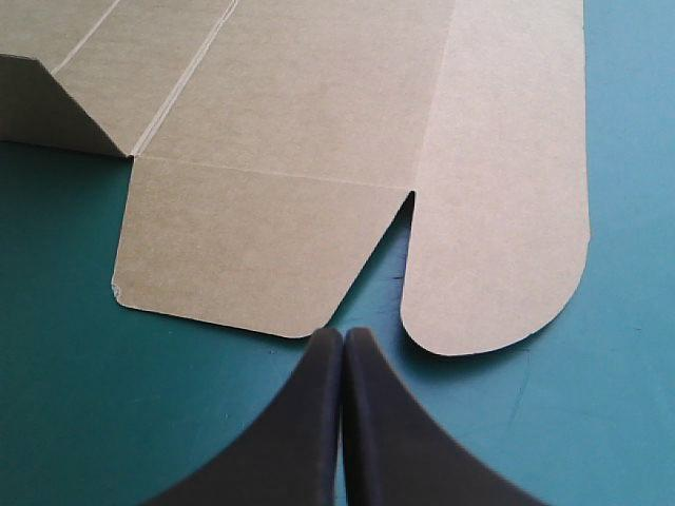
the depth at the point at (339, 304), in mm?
270
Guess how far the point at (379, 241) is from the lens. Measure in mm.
291
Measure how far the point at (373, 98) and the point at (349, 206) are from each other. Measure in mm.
100
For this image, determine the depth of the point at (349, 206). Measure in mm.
307
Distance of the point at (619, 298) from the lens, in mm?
268
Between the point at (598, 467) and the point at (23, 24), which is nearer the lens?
point at (598, 467)
